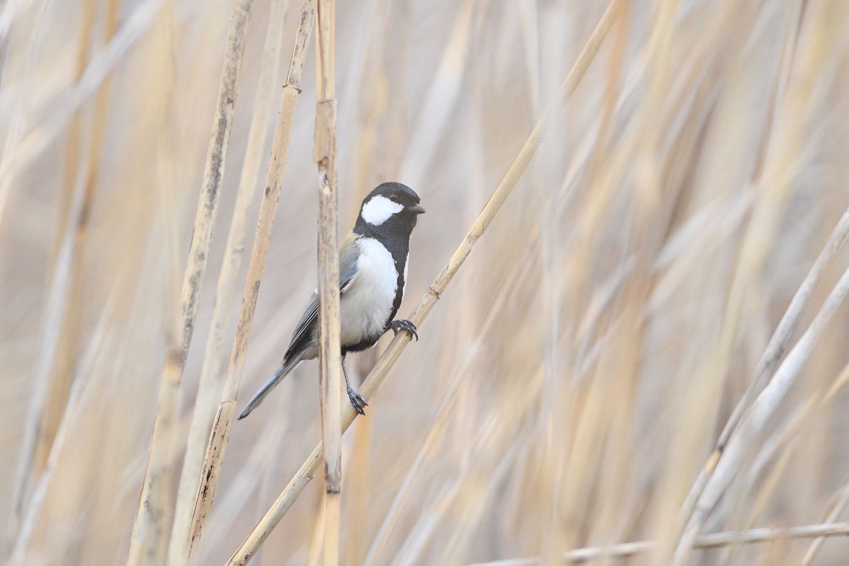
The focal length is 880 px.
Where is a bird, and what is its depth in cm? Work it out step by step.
Pixel: (361, 286)
Edges: (240, 418), (413, 191)
Size in pixels = sqrt((413 - 240)^2 + (418 - 191)^2) = 285 px
Real size ≈ 13.0 cm
Depth = focal length * real size / size in pixels = 880 * 13.0 / 285 = 40.1 cm
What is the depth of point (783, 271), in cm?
39.4
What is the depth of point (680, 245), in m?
0.350
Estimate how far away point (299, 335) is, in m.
0.376
